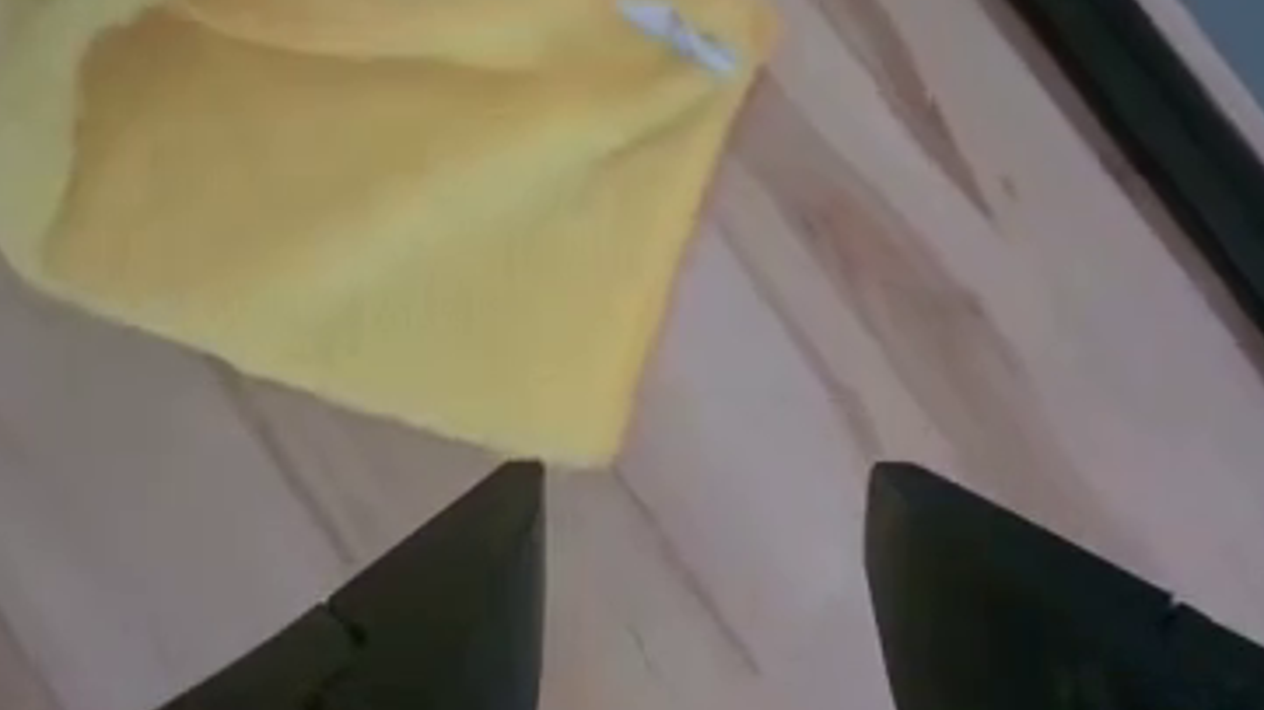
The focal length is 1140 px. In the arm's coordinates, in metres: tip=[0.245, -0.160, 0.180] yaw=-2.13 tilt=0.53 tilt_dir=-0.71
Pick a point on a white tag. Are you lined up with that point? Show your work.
White tag: pixel (653, 15)
Where the gripper would land: (575, 496)
Offset right in the picture: about 0.022 m
Offset up in the picture: about 0.135 m
Picture right, in the arm's axes = (cos(yaw), sin(yaw)) = (cos(-2.13), sin(-2.13)) = (-0.531, -0.848)
Picture up, in the arm's axes = (-sin(yaw), cos(yaw)) = (0.848, -0.531)
Move = offset right * picture right + offset up * picture up = 0.022 * (-0.531, -0.848) + 0.135 * (0.848, -0.531) = (0.103, -0.090) m
Goal = tip + move = (0.245, -0.160) + (0.103, -0.090) = (0.348, -0.250) m
Length of the move = sqrt(0.103^2 + (-0.090)^2) = 0.137 m
Lined up (within 0.02 m)? 0.137 >= 0.02, so no
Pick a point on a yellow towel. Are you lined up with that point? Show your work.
Yellow towel: pixel (351, 127)
Where the gripper would land: (575, 496)
Offset right in the picture: about -0.061 m
Offset up in the picture: about 0.100 m
Picture right, in the arm's axes = (cos(yaw), sin(yaw)) = (cos(-2.13), sin(-2.13)) = (-0.531, -0.848)
Picture up, in the arm's axes = (-sin(yaw), cos(yaw)) = (0.848, -0.531)
Move = offset right * picture right + offset up * picture up = -0.061 * (-0.531, -0.848) + 0.100 * (0.848, -0.531) = (0.117, -0.001) m
Goal = tip + move = (0.245, -0.160) + (0.117, -0.001) = (0.362, -0.161) m
Length of the move = sqrt(0.117^2 + (-0.001)^2) = 0.117 m
Lined up (within 0.02 m)? 0.117 >= 0.02, so no
